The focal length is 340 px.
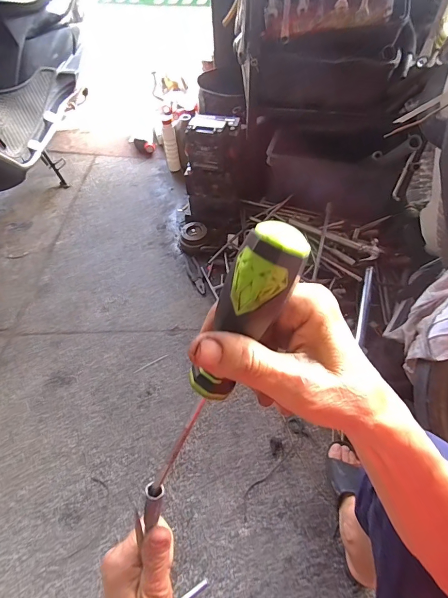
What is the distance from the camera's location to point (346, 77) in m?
0.88

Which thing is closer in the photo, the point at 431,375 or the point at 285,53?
the point at 431,375

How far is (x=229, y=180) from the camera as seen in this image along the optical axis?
3.425 ft

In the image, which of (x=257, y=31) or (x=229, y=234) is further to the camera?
(x=229, y=234)

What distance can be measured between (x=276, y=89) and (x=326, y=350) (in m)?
0.99

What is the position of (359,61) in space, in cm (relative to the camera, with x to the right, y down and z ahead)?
(34.6, -60.7, 83.9)

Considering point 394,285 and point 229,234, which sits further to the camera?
point 229,234

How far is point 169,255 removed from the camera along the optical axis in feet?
3.80

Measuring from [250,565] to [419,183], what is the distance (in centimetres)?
111.8

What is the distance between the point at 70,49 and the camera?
1.42 m

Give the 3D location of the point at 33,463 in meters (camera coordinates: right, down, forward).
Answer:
(-0.435, 0.372, 0.802)

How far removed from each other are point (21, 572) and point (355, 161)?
4.220ft

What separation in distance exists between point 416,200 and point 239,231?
1.866 ft

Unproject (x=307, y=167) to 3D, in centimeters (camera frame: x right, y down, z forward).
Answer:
(26.8, -42.6, 107.6)

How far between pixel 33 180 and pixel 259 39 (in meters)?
1.10

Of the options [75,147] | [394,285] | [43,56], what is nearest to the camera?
[394,285]

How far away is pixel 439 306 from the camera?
27.08 inches

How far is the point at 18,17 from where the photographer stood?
1.20 m

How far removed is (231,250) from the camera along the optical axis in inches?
44.10

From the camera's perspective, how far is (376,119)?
94.3cm

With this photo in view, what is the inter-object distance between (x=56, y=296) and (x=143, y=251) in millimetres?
312

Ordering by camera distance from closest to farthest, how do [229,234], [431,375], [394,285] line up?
[431,375], [394,285], [229,234]

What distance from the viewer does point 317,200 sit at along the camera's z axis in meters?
1.12
